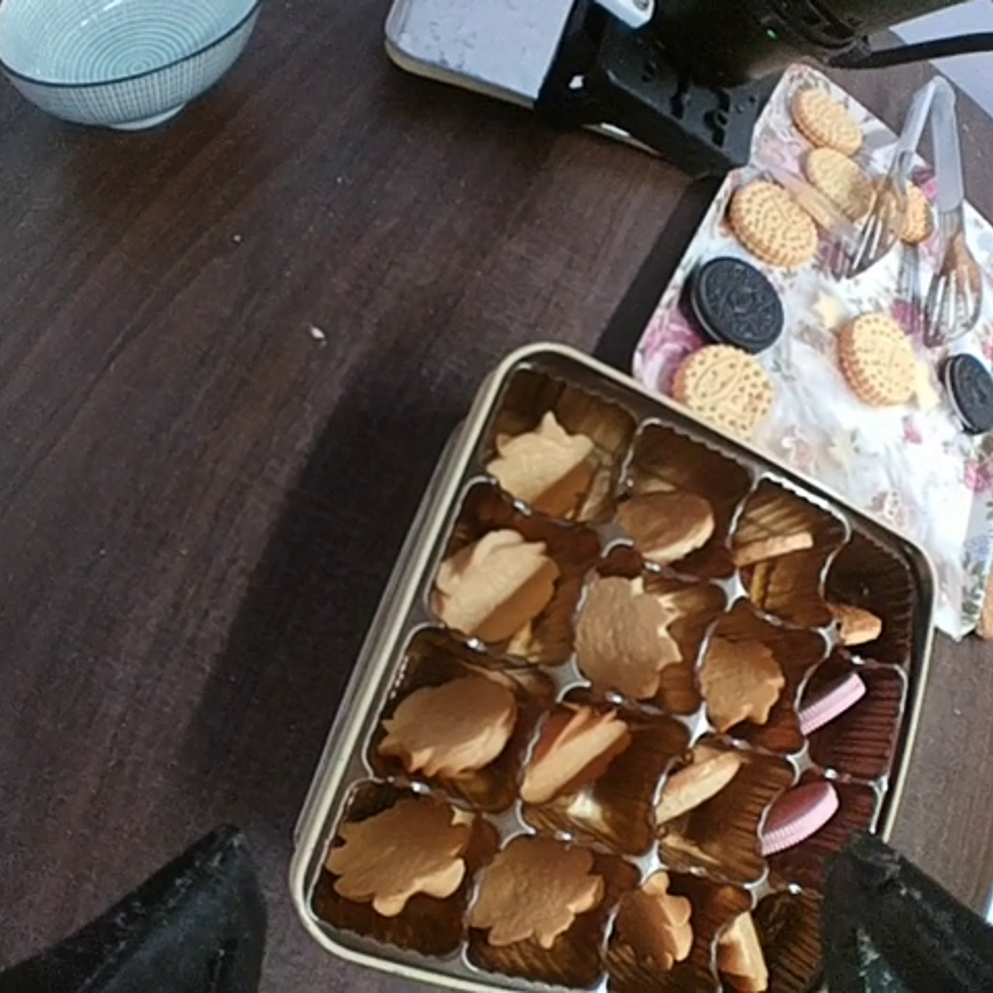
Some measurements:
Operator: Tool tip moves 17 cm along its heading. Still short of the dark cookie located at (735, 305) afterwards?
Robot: yep
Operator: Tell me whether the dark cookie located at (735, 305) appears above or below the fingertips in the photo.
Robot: above
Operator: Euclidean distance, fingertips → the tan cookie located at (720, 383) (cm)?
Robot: 22.0
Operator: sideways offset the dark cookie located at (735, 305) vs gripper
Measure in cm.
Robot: right 8.2
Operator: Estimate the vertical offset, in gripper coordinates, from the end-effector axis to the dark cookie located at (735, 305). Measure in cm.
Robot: up 5.4
